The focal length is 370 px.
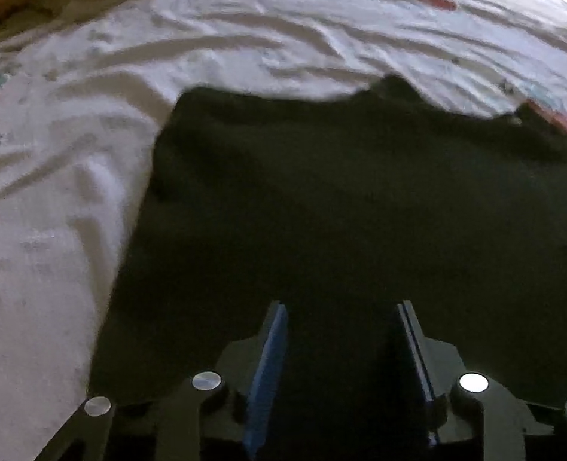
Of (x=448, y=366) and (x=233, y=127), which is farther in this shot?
(x=233, y=127)

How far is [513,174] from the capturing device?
19.0 cm

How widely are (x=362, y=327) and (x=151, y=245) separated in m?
0.094

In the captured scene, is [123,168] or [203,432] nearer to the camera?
[203,432]

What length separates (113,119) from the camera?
0.751 ft

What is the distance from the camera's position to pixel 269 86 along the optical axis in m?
0.257

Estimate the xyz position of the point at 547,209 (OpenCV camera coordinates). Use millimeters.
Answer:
(150, -12, 172)

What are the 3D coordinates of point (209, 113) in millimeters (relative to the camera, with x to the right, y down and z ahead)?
(-44, -68, 206)

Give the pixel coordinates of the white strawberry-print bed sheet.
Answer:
[9,226]

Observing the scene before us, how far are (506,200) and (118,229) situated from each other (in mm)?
209

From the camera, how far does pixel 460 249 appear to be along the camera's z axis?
0.507 feet

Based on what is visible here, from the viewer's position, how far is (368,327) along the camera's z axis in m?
0.135

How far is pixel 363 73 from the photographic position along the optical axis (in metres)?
0.273

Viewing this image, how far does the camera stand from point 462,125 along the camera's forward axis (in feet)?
0.713

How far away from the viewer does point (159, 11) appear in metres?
0.340

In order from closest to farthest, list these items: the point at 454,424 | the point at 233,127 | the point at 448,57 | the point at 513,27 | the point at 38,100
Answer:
the point at 454,424 < the point at 233,127 < the point at 38,100 < the point at 448,57 < the point at 513,27

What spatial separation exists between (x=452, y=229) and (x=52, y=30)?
0.464 meters

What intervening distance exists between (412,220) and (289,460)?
117 mm
